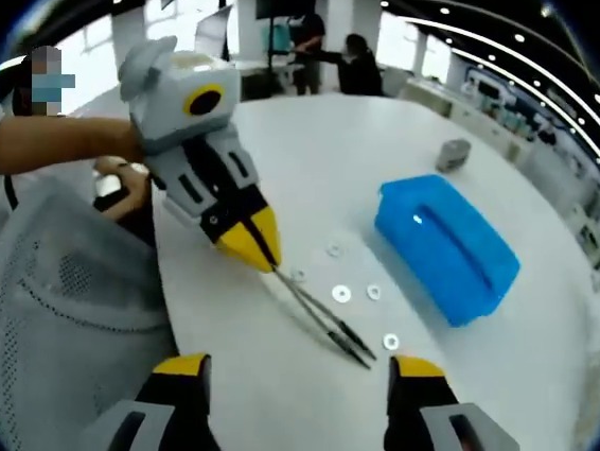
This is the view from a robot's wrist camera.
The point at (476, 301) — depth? Estimated at 14.2cm.
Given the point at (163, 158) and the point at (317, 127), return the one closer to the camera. The point at (163, 158) is the nearer one.
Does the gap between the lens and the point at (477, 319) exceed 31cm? No
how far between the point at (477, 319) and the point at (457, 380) Roughly 7.8cm in a straight line.
